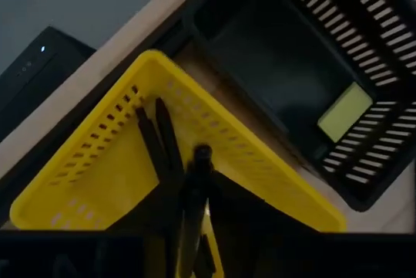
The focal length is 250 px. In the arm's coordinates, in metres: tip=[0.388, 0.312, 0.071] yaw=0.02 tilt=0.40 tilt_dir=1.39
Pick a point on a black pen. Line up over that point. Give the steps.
Black pen: at (196, 185)
Where the gripper would land: (199, 185)
Gap right in the picture ≈ -0.003 m
Gap up in the picture ≈ 0.001 m
Picture right, in the arm's axes = (cos(yaw), sin(yaw)) = (cos(0.02), sin(0.02)) = (1.000, 0.020)
Picture up, in the arm's axes = (-sin(yaw), cos(yaw)) = (-0.020, 1.000)
Move = gap right × picture right + gap up × picture up = -0.003 × (1.000, 0.020) + 0.001 × (-0.020, 1.000) = (-0.003, 0.001) m
New position = tip + move = (0.388, 0.312) + (-0.003, 0.001) = (0.385, 0.313) m
Length of the move = √((-0.003)² + 0.001²) = 0.003 m
Lined up to begin with (within 0.02 m)? 0.003 < 0.02, so yes
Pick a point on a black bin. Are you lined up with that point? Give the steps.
Black bin: at (290, 53)
Where the gripper would land: (199, 185)
Gap right in the picture ≈ 0.084 m
Gap up in the picture ≈ 0.089 m
Picture right, in the arm's axes = (cos(yaw), sin(yaw)) = (cos(0.02), sin(0.02)) = (1.000, 0.020)
Picture up, in the arm's axes = (-sin(yaw), cos(yaw)) = (-0.020, 1.000)
Move = gap right × picture right + gap up × picture up = 0.084 × (1.000, 0.020) + 0.089 × (-0.020, 1.000) = (0.082, 0.091) m
New position = tip + move = (0.388, 0.312) + (0.082, 0.091) = (0.470, 0.403) m
Length of the move = √(0.082² + 0.091²) = 0.122 m
Lined up (within 0.02 m)? 0.122 ≥ 0.02, so no
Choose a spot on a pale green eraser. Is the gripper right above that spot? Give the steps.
Pale green eraser: at (345, 112)
Where the gripper would land: (199, 185)
Gap right in the picture ≈ 0.126 m
Gap up in the picture ≈ 0.043 m
Picture right, in the arm's axes = (cos(yaw), sin(yaw)) = (cos(0.02), sin(0.02)) = (1.000, 0.020)
Picture up, in the arm's axes = (-sin(yaw), cos(yaw)) = (-0.020, 1.000)
Move = gap right × picture right + gap up × picture up = 0.126 × (1.000, 0.020) + 0.043 × (-0.020, 1.000) = (0.125, 0.046) m
New position = tip + move = (0.388, 0.312) + (0.125, 0.046) = (0.513, 0.358) m
Length of the move = √(0.125² + 0.046²) = 0.133 m
Lined up (within 0.02 m)? 0.133 ≥ 0.02, so no
